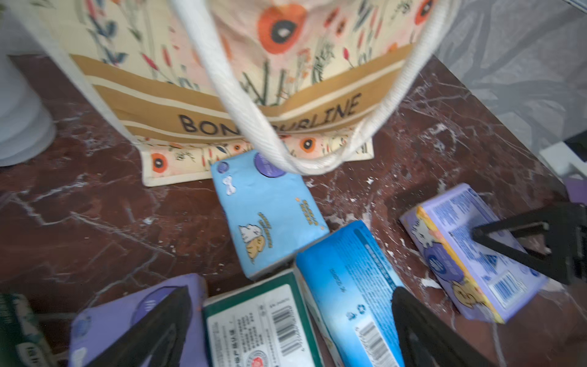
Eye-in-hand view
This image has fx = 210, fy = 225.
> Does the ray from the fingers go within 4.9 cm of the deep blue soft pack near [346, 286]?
no
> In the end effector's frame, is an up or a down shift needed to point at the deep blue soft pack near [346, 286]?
down
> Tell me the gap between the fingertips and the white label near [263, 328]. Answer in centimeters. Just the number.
11.3
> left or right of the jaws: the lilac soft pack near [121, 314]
left
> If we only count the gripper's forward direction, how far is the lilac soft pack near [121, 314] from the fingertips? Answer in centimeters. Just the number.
4.2
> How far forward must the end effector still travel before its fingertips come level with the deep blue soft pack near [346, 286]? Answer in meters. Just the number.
0.071
